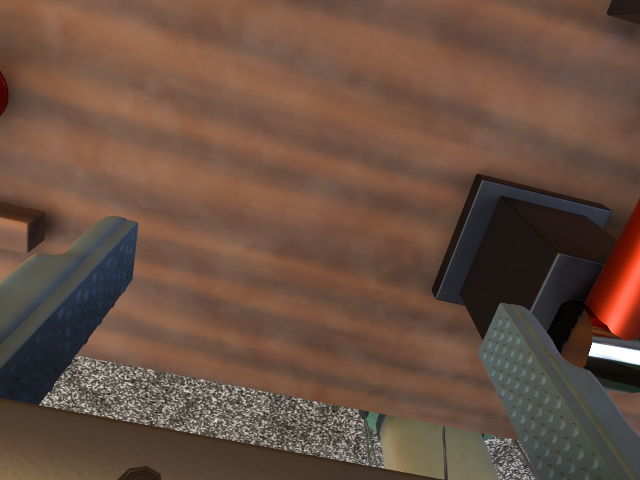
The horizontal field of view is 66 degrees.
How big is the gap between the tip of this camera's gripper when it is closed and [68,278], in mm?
70

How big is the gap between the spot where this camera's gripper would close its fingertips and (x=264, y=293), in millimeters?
330

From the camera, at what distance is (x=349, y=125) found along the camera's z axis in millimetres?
410

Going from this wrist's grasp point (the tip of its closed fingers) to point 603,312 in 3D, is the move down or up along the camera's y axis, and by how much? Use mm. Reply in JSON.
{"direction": "down", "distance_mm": 28}

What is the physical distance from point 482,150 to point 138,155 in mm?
292

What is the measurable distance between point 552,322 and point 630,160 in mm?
186

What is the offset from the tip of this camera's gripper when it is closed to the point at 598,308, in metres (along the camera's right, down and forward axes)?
(0.170, 0.026, 0.149)

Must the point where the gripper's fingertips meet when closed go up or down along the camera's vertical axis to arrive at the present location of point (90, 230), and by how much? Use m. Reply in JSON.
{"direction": "up", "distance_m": 0.018}

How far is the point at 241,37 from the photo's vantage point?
0.38 metres

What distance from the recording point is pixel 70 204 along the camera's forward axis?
43.8 cm

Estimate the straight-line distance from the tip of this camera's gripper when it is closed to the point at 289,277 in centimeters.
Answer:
31.8

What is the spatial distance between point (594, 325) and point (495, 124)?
0.19 meters

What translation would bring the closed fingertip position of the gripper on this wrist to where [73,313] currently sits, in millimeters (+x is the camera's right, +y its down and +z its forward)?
(-52, 0, -46)

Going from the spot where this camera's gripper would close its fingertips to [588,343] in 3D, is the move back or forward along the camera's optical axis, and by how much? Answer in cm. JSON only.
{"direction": "forward", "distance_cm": 14.2}

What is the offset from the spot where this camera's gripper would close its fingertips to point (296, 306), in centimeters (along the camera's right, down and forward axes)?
(-2.2, 4.9, 32.9)

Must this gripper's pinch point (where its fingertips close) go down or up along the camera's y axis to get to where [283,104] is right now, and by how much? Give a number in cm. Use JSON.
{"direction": "up", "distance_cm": 12.6}

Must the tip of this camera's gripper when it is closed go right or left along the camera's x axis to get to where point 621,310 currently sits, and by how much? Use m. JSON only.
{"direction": "right", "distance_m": 0.178}

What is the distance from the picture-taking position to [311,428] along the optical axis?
1.66 metres

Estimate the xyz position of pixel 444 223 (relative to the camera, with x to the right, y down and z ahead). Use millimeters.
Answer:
(112, -15, 446)

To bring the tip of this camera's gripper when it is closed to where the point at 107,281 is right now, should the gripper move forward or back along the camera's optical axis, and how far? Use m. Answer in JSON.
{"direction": "back", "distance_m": 0.027}
